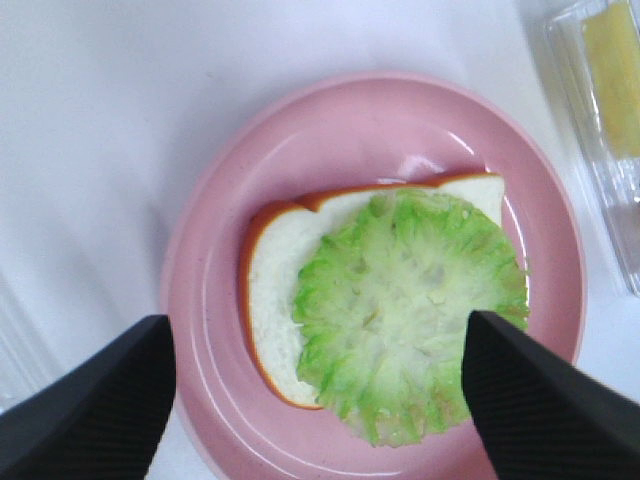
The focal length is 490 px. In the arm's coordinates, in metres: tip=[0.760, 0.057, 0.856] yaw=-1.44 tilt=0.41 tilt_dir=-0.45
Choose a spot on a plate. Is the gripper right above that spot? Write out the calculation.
Plate: pixel (363, 129)
Spot straight below the gripper: (261, 284)
Offset right in the picture ≈ 0.052 m
Offset up in the picture ≈ 0.073 m
Picture right, in the arm's axes = (cos(yaw), sin(yaw)) = (cos(-1.44), sin(-1.44)) = (0.130, -0.991)
Picture up, in the arm's axes = (-sin(yaw), cos(yaw)) = (0.991, 0.130)
Move = offset right × picture right + offset up × picture up = 0.052 × (0.130, -0.991) + 0.073 × (0.991, 0.130) = (0.079, -0.042) m
Target = tip + move = (0.760, 0.057) + (0.079, -0.042) = (0.839, 0.015) m
Length of the move = √(0.079² + (-0.042)²) = 0.089 m
Lined up (within 0.02 m)? 0.089 ≥ 0.02, so no
